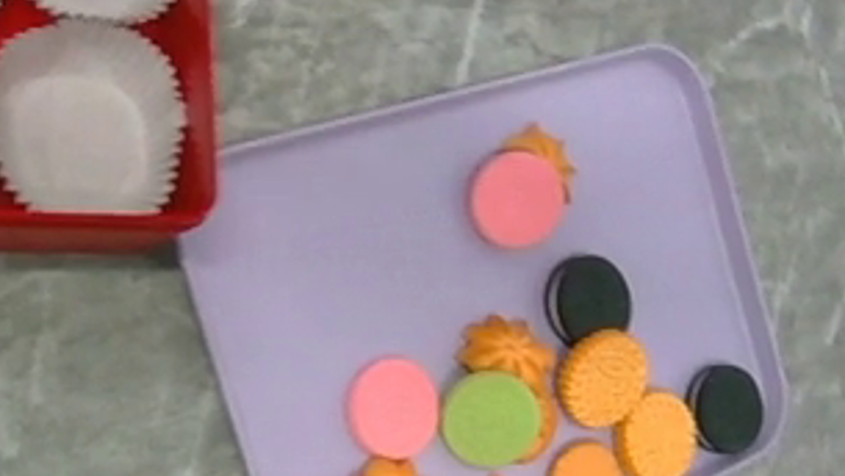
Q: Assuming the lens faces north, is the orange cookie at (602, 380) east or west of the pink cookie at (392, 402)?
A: east
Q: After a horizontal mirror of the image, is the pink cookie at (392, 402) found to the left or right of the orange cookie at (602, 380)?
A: right
